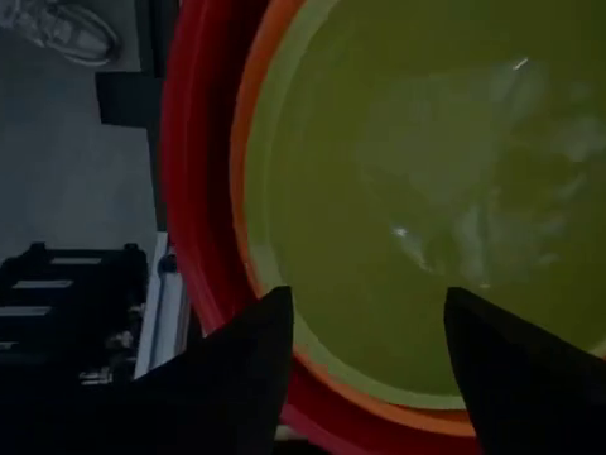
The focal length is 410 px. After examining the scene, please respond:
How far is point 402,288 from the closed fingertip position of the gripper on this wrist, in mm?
79

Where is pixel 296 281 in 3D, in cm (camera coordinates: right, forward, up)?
(-0.2, 15.8, -2.1)

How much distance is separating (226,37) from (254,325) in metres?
0.09

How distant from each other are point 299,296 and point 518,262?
0.350ft

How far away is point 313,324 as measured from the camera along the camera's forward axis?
0.16m

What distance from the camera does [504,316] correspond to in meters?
0.08

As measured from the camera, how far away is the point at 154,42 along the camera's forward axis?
0.21 meters

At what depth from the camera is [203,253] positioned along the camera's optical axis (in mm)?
141

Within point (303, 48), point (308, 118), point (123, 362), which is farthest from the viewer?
point (123, 362)

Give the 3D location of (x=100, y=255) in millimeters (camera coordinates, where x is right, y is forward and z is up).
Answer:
(-201, 420, -28)

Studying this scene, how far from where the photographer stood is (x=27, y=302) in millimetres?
334

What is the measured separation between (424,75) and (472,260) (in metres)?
0.09

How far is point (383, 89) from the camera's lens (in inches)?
6.22

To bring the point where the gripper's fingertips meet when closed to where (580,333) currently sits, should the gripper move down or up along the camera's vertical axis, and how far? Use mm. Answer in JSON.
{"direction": "down", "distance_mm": 28}

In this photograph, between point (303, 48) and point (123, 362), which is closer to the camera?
point (303, 48)

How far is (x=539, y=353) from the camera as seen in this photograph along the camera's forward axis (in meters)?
0.07

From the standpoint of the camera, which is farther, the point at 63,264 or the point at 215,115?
the point at 63,264

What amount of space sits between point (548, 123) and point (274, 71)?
126mm

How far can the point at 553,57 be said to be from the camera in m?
0.16

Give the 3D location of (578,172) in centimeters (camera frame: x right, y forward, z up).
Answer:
(12.6, 17.8, 2.5)

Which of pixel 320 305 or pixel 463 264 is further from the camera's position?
pixel 463 264

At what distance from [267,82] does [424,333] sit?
0.12 m

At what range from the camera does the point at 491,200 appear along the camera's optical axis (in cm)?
18.3

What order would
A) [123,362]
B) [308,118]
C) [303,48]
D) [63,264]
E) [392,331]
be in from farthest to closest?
[63,264]
[123,362]
[392,331]
[308,118]
[303,48]

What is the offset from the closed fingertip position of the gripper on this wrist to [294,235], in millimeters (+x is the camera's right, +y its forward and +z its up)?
(-21, 48, 16)

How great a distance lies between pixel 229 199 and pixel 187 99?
0.04m

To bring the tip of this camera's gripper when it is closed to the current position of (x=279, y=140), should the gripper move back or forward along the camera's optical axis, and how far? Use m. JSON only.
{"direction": "forward", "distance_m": 0.031}
